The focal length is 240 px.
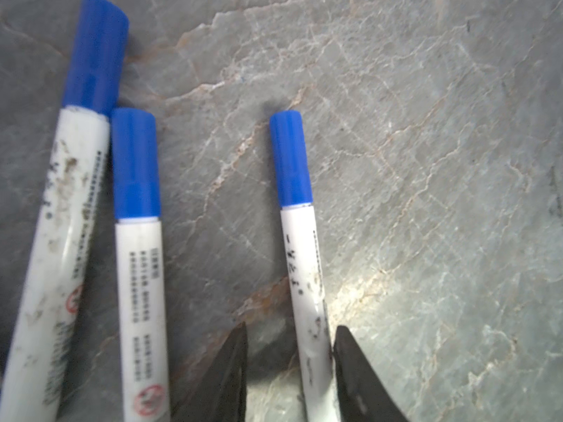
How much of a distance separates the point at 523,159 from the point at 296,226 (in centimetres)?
14.3

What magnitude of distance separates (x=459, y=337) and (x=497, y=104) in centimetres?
12.1

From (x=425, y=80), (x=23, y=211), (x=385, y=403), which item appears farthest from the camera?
(x=425, y=80)

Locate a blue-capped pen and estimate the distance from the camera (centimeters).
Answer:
(303, 270), 9.4 centimeters

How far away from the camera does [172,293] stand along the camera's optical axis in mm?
94

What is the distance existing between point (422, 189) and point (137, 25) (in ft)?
0.46

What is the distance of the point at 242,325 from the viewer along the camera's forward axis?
0.317ft

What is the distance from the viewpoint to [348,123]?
0.11 m

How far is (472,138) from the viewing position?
12.5 centimetres

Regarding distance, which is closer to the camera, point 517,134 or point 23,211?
point 23,211

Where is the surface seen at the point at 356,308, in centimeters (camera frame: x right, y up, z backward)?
(3.5, -4.2, -11.1)

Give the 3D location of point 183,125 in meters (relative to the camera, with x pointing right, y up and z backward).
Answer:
(-0.038, 0.032, -0.093)

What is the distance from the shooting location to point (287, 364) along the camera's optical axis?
10.4cm

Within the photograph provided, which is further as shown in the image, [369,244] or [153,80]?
[369,244]

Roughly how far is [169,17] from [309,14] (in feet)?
0.19

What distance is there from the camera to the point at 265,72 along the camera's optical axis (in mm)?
100

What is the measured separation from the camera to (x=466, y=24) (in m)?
0.12

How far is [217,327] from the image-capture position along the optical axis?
0.321ft
